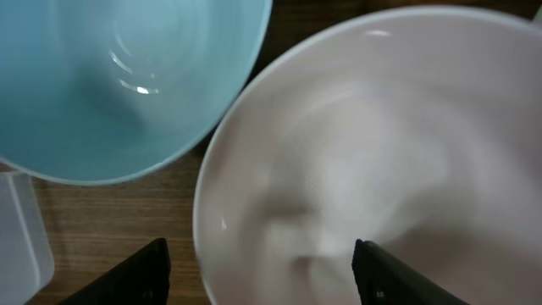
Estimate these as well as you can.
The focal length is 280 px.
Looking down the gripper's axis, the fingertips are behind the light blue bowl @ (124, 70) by 5.7 cm.
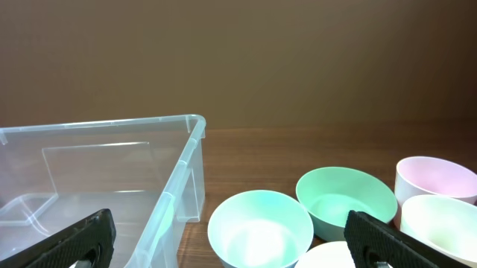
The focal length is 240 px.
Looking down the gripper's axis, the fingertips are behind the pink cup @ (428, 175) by 18.5 cm.
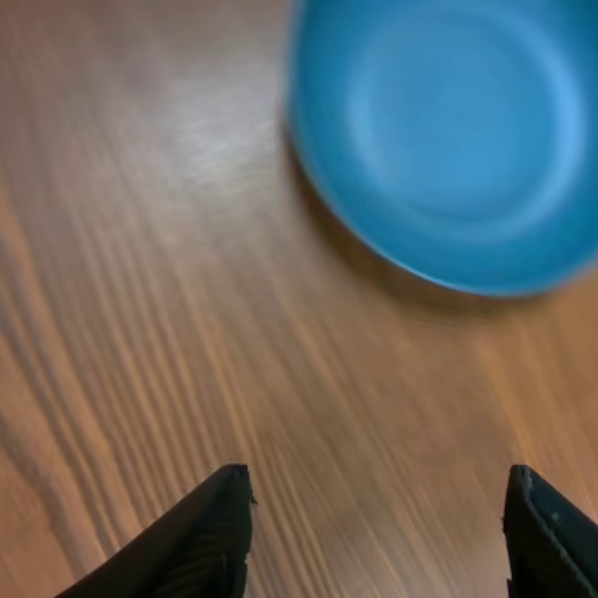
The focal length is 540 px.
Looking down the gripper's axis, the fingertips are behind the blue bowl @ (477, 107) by 25.4 cm.
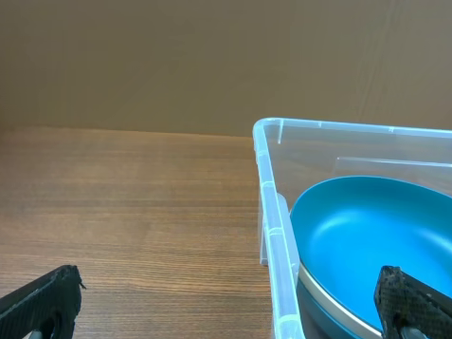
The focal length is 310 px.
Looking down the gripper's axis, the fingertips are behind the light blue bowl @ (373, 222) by 20.9 cm.
